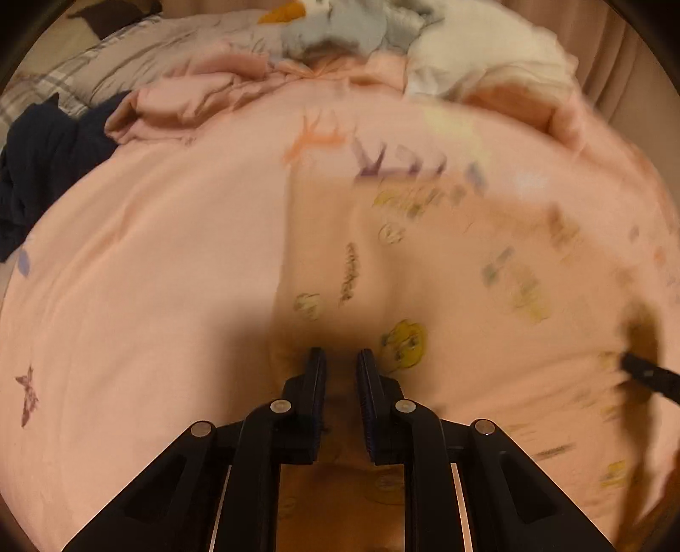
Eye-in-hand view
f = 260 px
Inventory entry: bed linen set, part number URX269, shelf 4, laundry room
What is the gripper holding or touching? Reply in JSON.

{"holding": null, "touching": "printed peach-pink fabric"}

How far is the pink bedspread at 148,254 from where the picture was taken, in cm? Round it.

13

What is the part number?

URX269

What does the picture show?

A black two-jawed gripper reaches over peach-pink fabric with cartoon prints, with more bunched-up cloth behind it.

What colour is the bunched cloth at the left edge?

Dark navy blue

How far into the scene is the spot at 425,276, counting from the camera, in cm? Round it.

14

